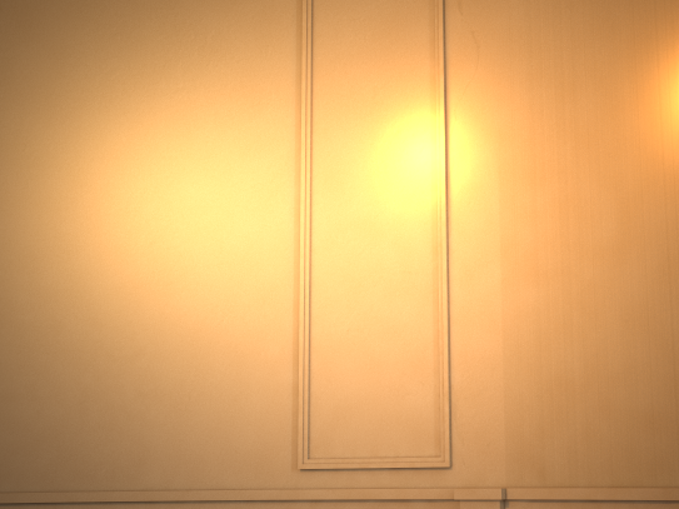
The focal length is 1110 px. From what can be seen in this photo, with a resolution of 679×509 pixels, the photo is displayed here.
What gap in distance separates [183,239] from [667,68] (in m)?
2.32

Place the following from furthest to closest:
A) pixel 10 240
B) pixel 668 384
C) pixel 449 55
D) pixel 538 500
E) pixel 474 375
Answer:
pixel 10 240
pixel 449 55
pixel 474 375
pixel 538 500
pixel 668 384

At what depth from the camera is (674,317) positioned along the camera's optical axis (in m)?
4.03

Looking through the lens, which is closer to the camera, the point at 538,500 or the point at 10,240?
the point at 538,500

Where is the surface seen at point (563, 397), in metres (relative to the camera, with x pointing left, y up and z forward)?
(-0.88, -0.56, 4.32)

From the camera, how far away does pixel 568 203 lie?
4.44 metres

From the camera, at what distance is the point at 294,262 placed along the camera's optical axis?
506cm

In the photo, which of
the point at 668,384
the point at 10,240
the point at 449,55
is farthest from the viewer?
the point at 10,240

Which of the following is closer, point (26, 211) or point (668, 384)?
point (668, 384)

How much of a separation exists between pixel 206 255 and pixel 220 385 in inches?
23.7

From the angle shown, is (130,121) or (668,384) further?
(130,121)

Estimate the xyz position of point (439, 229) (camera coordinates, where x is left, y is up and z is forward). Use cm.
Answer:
(-43, 11, 477)

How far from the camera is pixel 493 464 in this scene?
4.47 meters

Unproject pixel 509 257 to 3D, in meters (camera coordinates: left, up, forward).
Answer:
(-0.71, -0.01, 4.57)

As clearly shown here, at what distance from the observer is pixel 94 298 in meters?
5.21

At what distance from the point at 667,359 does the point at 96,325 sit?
2.59 m

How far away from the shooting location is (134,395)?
5102 millimetres

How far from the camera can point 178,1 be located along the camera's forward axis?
5445 mm

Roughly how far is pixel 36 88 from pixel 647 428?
3240 mm

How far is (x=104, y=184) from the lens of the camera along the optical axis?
5304 millimetres

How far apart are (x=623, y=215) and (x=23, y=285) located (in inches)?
108

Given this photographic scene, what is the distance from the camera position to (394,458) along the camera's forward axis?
4689mm

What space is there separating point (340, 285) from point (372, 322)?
0.23m
